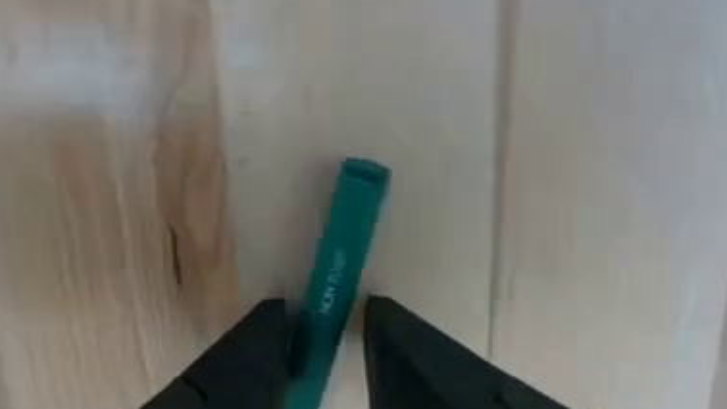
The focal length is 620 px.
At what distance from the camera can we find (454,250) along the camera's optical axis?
0.104 meters

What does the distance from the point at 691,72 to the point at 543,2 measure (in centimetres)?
2.6

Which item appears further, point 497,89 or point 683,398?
point 683,398

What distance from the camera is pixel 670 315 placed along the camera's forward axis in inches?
4.58

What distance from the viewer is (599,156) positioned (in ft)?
0.340

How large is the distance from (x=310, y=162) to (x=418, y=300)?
30 mm

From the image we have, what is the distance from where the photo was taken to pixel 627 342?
0.383 feet

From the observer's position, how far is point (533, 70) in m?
0.097

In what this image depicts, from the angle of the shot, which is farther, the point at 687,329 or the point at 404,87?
the point at 687,329

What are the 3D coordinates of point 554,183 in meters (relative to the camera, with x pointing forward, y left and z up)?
(0.104, -0.030, 0.003)

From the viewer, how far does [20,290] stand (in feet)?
0.302

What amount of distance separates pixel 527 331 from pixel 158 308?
6.3 cm

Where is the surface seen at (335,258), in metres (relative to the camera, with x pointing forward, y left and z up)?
(0.096, 0.005, -0.008)

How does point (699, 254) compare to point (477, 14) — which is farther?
point (699, 254)

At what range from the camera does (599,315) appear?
0.373 ft

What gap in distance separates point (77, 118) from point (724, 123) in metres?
0.099

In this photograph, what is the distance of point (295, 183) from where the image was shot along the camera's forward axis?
0.095m

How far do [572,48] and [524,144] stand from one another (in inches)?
0.60

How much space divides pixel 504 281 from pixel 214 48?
0.198 ft

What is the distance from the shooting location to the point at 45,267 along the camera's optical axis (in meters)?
0.092

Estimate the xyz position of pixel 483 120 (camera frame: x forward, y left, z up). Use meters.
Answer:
(0.098, -0.018, 0.013)
